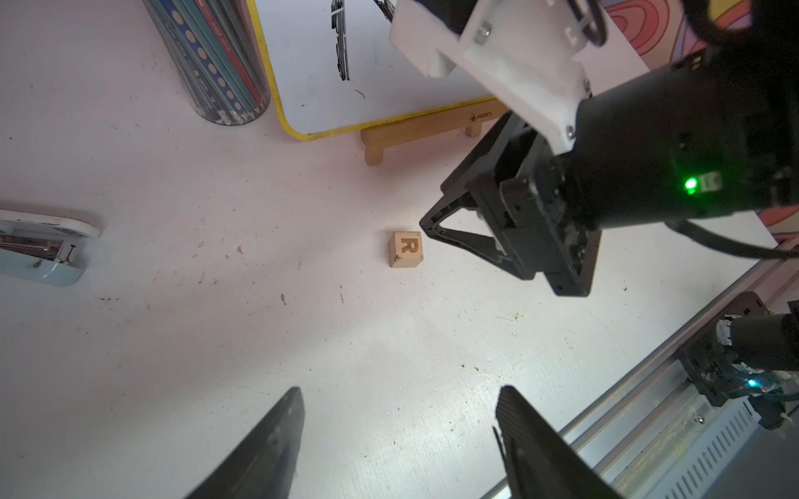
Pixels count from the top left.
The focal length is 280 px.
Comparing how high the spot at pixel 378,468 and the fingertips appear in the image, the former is lower.
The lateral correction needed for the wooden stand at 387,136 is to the left.
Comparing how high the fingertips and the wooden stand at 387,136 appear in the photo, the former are lower.
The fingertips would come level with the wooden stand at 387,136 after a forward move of 25 cm.
